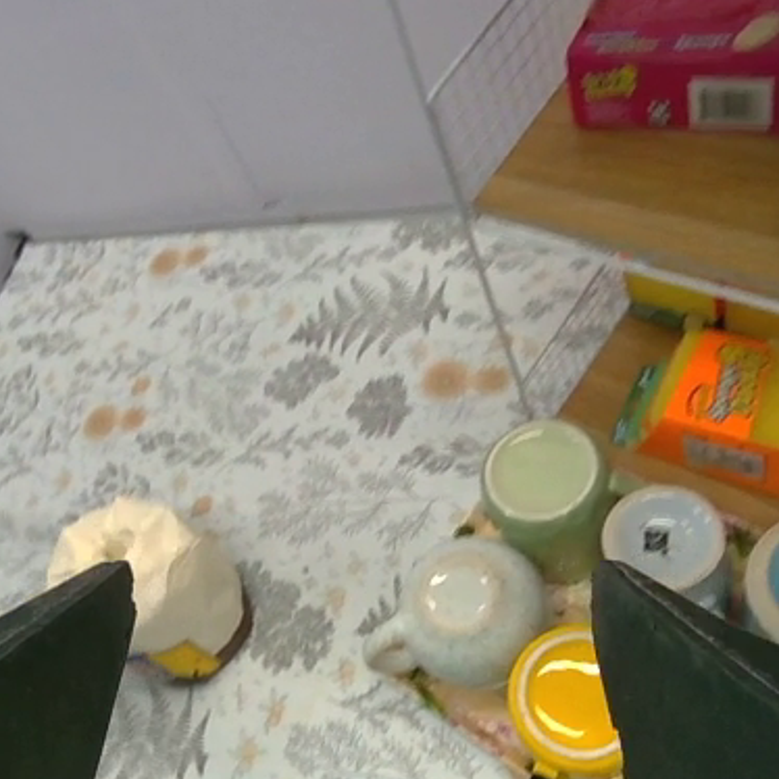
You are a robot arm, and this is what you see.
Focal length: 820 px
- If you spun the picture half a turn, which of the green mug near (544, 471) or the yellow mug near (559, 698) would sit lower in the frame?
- the green mug
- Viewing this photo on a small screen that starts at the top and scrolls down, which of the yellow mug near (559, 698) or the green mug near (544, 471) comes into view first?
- the green mug
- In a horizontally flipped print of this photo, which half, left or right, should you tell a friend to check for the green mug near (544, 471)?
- left
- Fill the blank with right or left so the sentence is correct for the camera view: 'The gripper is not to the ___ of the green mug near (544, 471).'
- right
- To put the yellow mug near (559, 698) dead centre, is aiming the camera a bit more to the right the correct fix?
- yes
